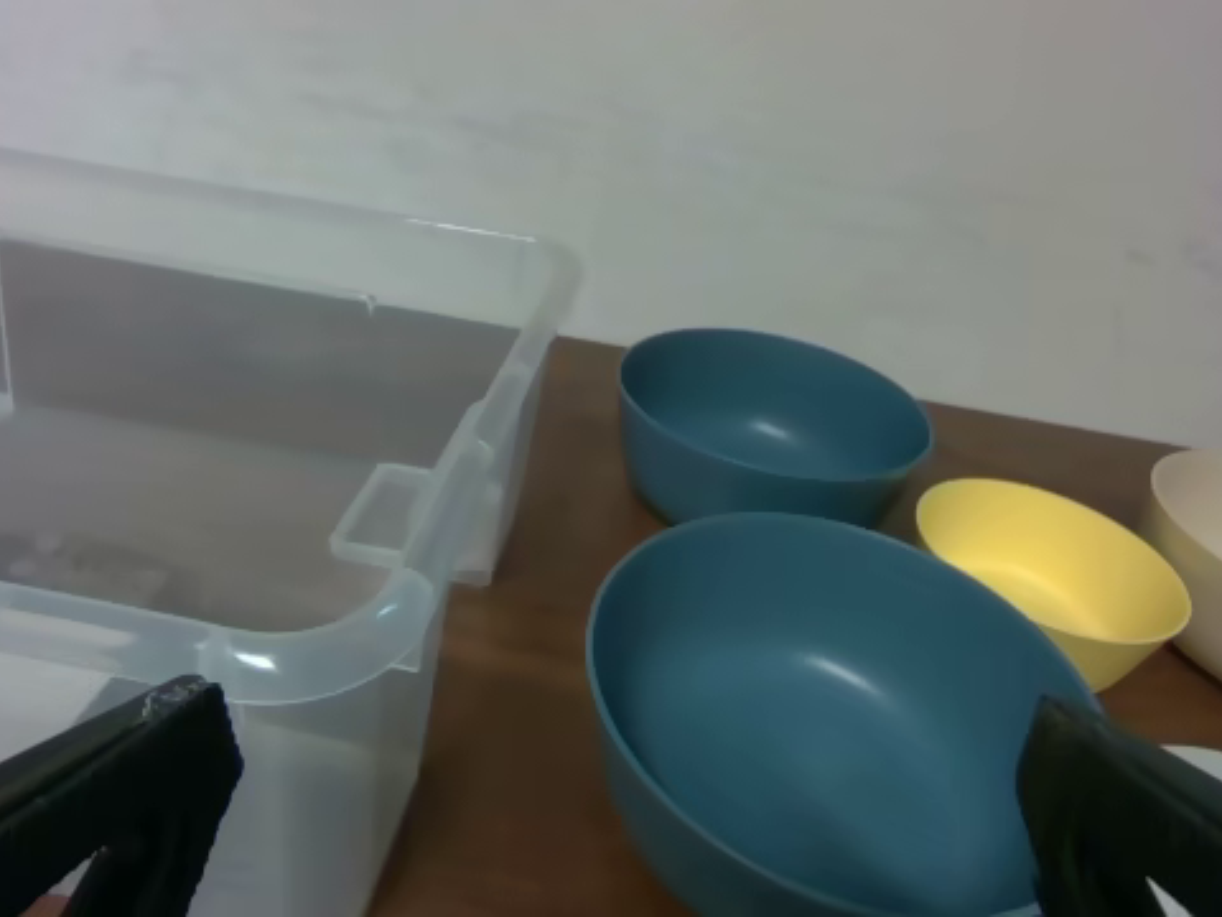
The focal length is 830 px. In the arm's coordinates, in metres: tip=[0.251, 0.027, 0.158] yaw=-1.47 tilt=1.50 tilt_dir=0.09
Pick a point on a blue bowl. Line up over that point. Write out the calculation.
Blue bowl: pixel (841, 701)
Where the gripper would land: below the image
Gap right in the image ~ 0.107 m
Gap up in the image ~ 0.180 m
Image right, in the arm's axes = (cos(yaw), sin(yaw)) = (cos(-1.47), sin(-1.47)) = (0.101, -0.995)
Image up, in the arm's axes = (-sin(yaw), cos(yaw)) = (0.995, 0.101)
Move = gap right * image right + gap up * image up = 0.107 * (0.101, -0.995) + 0.180 * (0.995, 0.101) = (0.190, -0.088) m
Target = tip + move = (0.251, 0.027) + (0.190, -0.088) = (0.441, -0.061) m
Length of the move = sqrt(0.190**2 + (-0.088)**2) = 0.209 m
Lined up before the move (within 0.02 m)? 0.209 >= 0.02, so no
